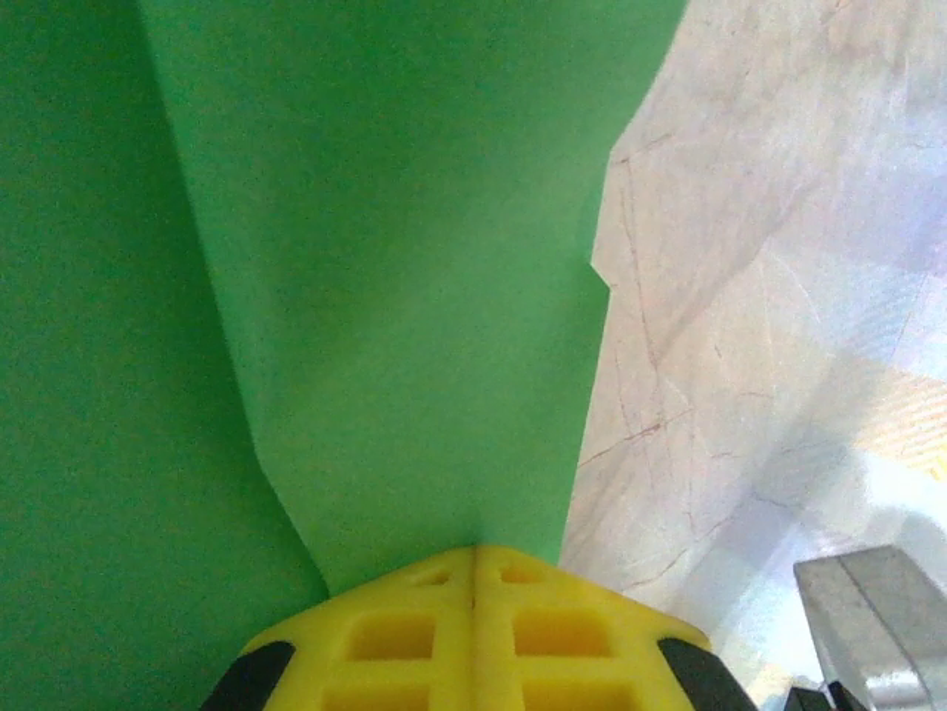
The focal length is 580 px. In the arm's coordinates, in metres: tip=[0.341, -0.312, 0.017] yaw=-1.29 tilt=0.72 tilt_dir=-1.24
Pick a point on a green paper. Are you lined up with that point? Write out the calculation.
Green paper: at (392, 162)
Going straight down, the gripper lands at: (467, 575)
Error right in the picture ≈ -0.011 m
Error up in the picture ≈ 0.064 m
Picture right, in the arm's axes = (cos(yaw), sin(yaw)) = (cos(-1.29), sin(-1.29)) = (0.277, -0.961)
Picture up, in the arm's axes = (-sin(yaw), cos(yaw)) = (0.961, 0.277)
Move = error right * picture right + error up * picture up = -0.011 * (0.277, -0.961) + 0.064 * (0.961, 0.277) = (0.058, 0.028) m
New position = tip + move = (0.341, -0.312) + (0.058, 0.028) = (0.399, -0.284) m
Distance to move = sqrt(0.058^2 + 0.028^2) = 0.064 m
Lined up (within 0.02 m)? 0.064 >= 0.02, so no
